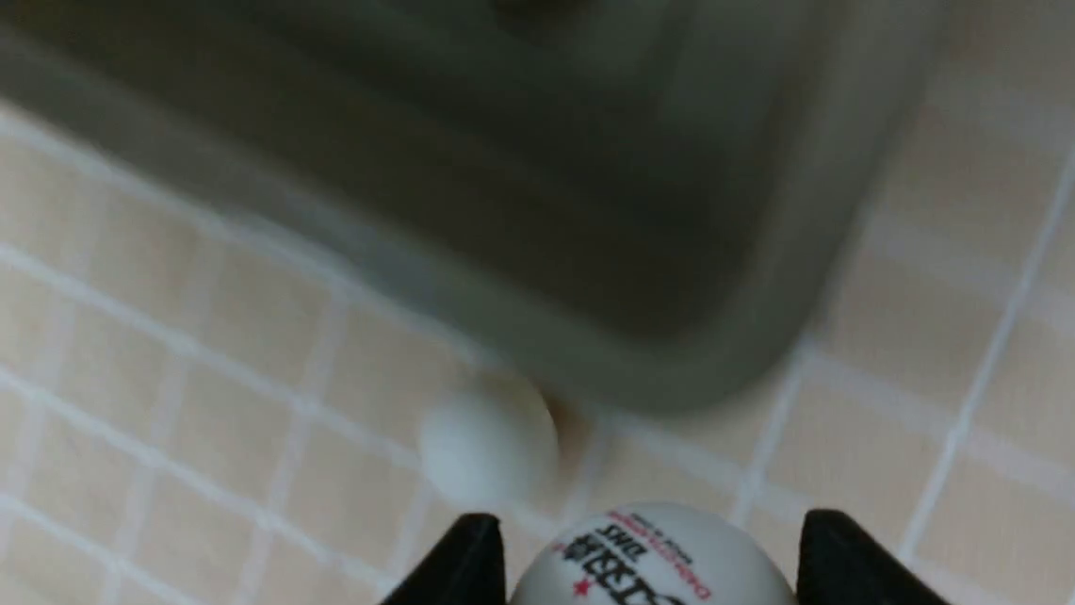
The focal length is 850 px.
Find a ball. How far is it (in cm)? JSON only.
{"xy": [655, 596], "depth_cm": 9.4}
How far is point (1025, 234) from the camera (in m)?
0.249
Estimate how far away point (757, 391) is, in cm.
17.6
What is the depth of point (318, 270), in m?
0.292
